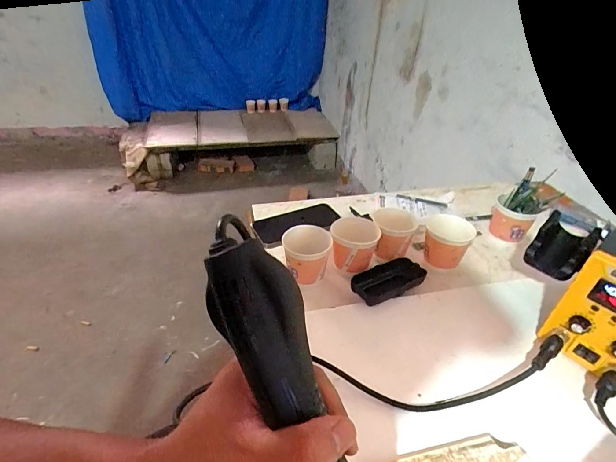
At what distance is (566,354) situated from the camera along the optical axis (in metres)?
0.389

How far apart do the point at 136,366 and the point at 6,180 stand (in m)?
1.597

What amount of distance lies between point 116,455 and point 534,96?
1.036 metres

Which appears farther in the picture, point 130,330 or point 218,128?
point 218,128

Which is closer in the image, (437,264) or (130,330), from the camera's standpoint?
(437,264)

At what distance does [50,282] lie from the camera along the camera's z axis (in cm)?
136.4

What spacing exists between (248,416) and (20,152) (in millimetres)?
2856

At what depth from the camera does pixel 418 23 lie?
50.10 inches

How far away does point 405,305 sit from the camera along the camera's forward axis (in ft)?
1.504

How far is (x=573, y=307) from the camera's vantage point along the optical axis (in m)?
0.374

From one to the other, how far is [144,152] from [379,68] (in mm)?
1368

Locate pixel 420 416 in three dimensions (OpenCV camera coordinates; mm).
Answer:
(112, 185, 340)

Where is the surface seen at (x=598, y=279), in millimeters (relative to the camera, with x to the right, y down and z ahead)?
(295, 49, 347)

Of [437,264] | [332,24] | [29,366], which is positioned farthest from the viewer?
[332,24]

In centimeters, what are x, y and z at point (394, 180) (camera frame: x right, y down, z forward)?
(38.8, -22.8, 153.3)

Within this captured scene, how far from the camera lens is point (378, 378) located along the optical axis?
371 millimetres

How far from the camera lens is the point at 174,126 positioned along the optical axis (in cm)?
211.5

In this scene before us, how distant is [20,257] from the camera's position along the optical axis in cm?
148.5

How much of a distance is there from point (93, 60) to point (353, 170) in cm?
170.7

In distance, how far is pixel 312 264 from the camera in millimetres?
460

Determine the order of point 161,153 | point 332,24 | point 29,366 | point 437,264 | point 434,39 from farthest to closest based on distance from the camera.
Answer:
point 332,24 → point 161,153 → point 434,39 → point 29,366 → point 437,264

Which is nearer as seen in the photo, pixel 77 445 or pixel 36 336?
pixel 77 445

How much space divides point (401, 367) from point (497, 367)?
11.4cm
